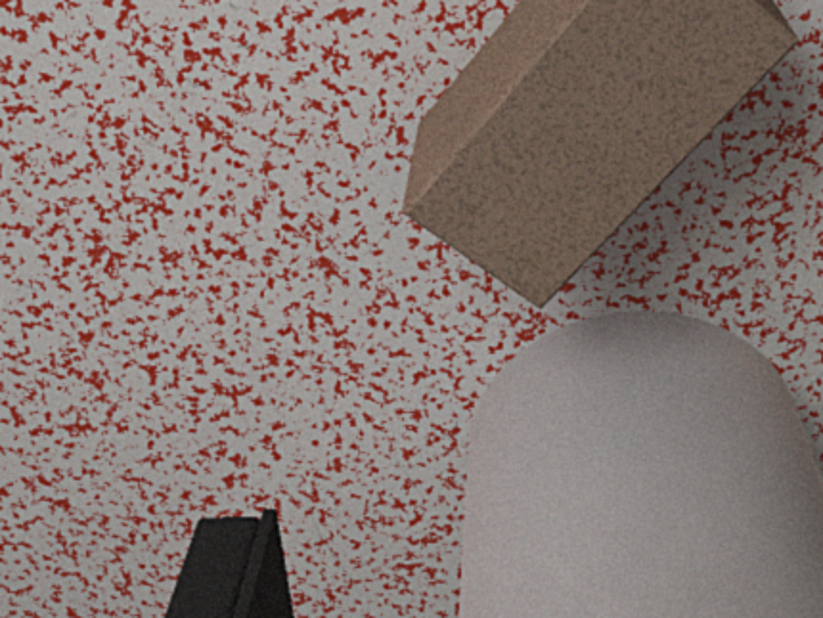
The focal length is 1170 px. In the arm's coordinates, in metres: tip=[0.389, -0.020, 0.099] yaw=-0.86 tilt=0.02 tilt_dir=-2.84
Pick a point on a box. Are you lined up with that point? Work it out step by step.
Box: pixel (592, 90)
Going straight down, the gripper lands at: (586, 132)
Error right in the picture ≈ 0.001 m
Error up in the picture ≈ 0.007 m
Picture right, in the arm's axes = (cos(yaw), sin(yaw)) = (cos(-0.86), sin(-0.86)) = (0.652, -0.758)
Picture up, in the arm's axes = (-sin(yaw), cos(yaw)) = (0.758, 0.652)
Move = error right × picture right + error up × picture up = 0.001 × (0.652, -0.758) + 0.007 × (0.758, 0.652) = (0.006, 0.004) m
Goal = tip + move = (0.389, -0.020) + (0.006, 0.004) = (0.395, -0.016) m
Distance to move = √(0.006² + 0.004²) = 0.007 m
Lined up (within 0.02 m)? 0.007 < 0.02, so yes
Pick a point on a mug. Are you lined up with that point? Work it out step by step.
Mug: pixel (678, 557)
Going straight down, the gripper lands at: (586, 132)
Error right in the picture ≈ 0.012 m
Error up in the picture ≈ -0.061 m
Picture right, in the arm's axes = (cos(yaw), sin(yaw)) = (cos(-0.86), sin(-0.86)) = (0.652, -0.758)
Picture up, in the arm's axes = (-sin(yaw), cos(yaw)) = (0.758, 0.652)
Move = error right × picture right + error up × picture up = 0.012 × (0.652, -0.758) + (-0.061) × (0.758, 0.652) = (-0.038, -0.049) m
Goal = tip + move = (0.389, -0.020) + (-0.038, -0.049) = (0.351, -0.069) m
Distance to move = √((-0.038)² + (-0.049)²) = 0.062 m
Lined up (within 0.02 m)? 0.062 ≥ 0.02, so no
